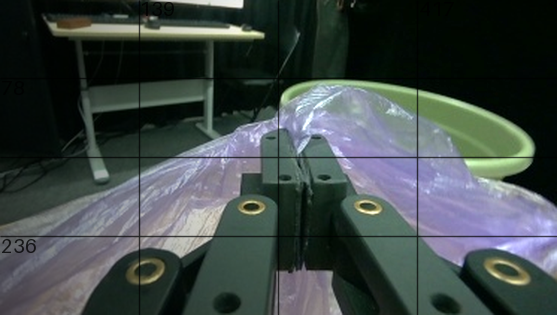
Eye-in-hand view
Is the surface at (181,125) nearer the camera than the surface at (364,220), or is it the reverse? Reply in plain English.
The closer one is the surface at (364,220).
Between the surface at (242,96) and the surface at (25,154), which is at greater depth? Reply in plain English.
My answer is the surface at (242,96).
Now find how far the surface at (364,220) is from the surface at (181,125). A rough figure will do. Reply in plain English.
I'd say 2.4m.
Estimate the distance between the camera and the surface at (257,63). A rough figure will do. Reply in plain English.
Around 2.4m.
